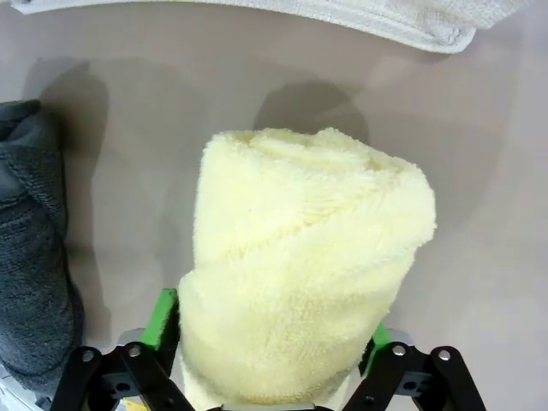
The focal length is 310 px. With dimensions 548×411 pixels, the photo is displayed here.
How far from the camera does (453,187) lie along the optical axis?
0.431 feet

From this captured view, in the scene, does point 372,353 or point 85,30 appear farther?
point 85,30

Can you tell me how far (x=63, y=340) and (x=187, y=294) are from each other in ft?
0.44

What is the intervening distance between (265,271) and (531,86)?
0.497 feet

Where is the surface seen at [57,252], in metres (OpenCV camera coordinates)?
(-0.133, 0.025, 0.157)

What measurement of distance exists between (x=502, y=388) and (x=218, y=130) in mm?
283

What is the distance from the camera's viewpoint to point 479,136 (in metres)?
0.12

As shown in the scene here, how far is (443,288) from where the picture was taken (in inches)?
5.92

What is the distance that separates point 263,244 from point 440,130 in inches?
3.87

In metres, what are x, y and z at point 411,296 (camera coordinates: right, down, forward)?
(0.075, 0.047, 0.155)

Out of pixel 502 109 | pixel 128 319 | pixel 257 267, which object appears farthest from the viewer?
pixel 128 319

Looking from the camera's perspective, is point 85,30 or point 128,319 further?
point 128,319

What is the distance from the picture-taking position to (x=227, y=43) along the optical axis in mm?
124

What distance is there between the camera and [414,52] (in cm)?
11.3

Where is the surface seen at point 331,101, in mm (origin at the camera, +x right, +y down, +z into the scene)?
(25, -47, 127)

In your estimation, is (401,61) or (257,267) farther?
(401,61)

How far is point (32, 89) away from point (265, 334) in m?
0.20

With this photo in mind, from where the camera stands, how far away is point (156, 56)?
0.424ft

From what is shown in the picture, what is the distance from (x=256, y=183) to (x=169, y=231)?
0.10 m

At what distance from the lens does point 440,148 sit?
126 millimetres

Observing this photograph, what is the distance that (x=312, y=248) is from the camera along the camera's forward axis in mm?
81

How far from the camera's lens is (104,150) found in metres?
0.15

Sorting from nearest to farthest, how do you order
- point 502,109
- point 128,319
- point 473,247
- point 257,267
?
point 257,267 → point 502,109 → point 473,247 → point 128,319
